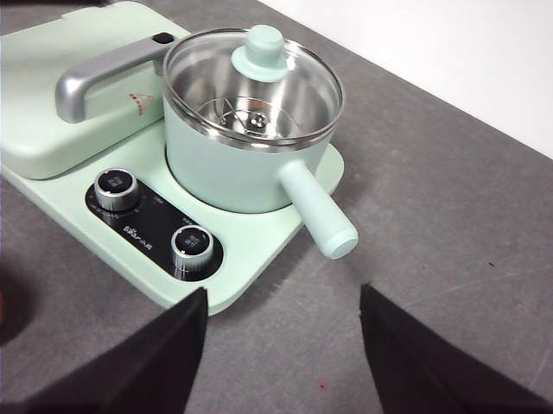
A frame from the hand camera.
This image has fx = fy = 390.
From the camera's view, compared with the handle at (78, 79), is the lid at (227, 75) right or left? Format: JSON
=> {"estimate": "right"}
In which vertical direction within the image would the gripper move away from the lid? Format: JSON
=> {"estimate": "down"}
